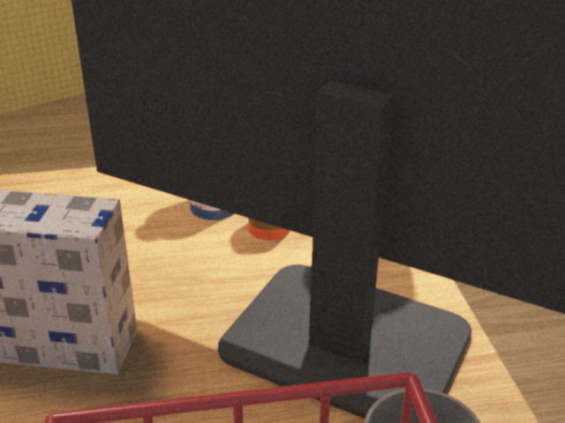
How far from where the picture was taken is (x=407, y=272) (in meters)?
0.856

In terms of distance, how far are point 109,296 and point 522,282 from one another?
357 millimetres

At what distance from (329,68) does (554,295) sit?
0.854 feet

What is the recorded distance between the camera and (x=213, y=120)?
0.694 m

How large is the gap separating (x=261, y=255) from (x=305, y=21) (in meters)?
0.350

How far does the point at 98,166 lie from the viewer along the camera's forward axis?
0.799 m

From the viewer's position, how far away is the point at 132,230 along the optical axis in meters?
0.922

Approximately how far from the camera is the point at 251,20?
0.622m

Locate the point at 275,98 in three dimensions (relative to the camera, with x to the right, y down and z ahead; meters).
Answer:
(-0.006, -0.097, 0.649)

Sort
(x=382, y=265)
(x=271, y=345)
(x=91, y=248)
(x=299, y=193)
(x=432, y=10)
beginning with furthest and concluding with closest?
(x=382, y=265)
(x=271, y=345)
(x=299, y=193)
(x=91, y=248)
(x=432, y=10)

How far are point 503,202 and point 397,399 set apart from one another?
175 millimetres

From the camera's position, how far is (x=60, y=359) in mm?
719

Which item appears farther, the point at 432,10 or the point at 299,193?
the point at 299,193

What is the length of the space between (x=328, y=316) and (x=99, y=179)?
44.9 centimetres

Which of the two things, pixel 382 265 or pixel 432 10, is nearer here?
pixel 432 10

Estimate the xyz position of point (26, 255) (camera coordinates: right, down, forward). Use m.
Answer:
(-0.221, 0.038, 0.652)

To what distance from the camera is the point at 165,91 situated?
703 millimetres

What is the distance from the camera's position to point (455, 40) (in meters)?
0.549

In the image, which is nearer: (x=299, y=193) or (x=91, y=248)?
(x=91, y=248)

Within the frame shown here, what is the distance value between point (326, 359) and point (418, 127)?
254mm

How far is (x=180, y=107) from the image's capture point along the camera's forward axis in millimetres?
704

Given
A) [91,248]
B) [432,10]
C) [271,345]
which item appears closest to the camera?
[432,10]

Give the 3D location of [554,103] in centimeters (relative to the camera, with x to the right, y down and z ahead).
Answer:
(19.4, -7.7, 53.7)
